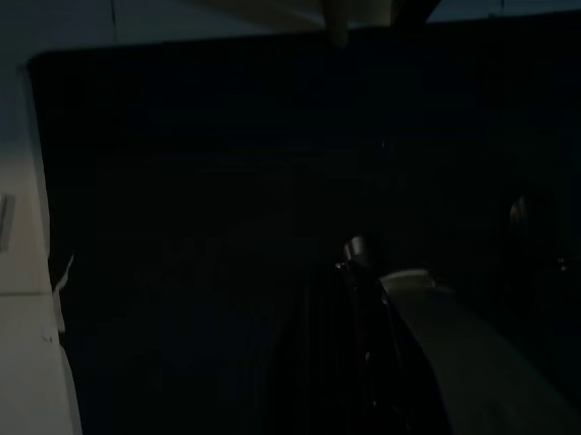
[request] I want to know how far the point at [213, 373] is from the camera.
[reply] 683 millimeters
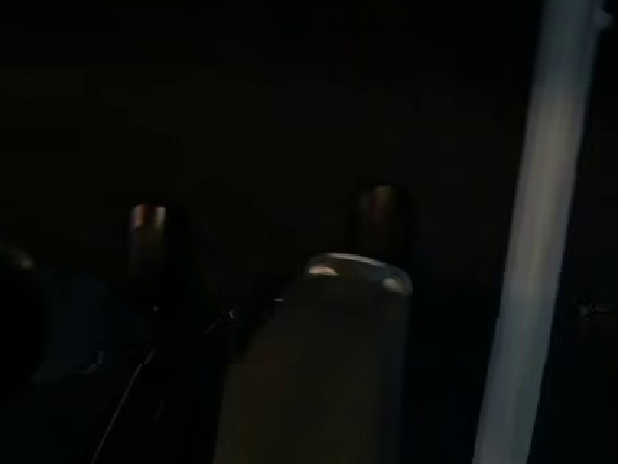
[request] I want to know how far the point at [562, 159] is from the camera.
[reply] 612 millimeters
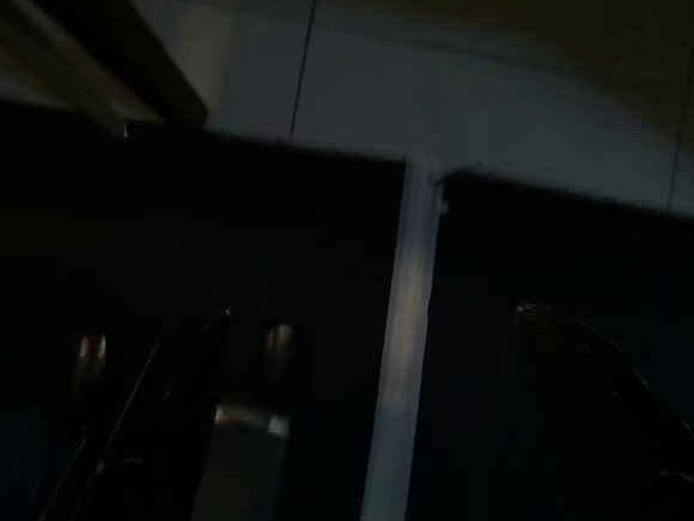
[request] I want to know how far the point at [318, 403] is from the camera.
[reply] 698 millimeters
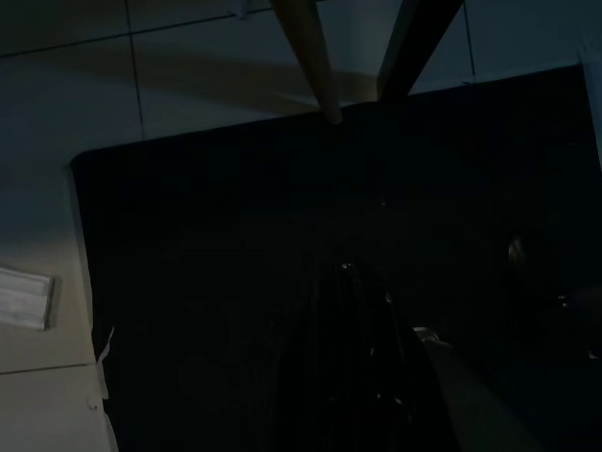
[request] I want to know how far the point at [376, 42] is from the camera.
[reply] 656 millimeters
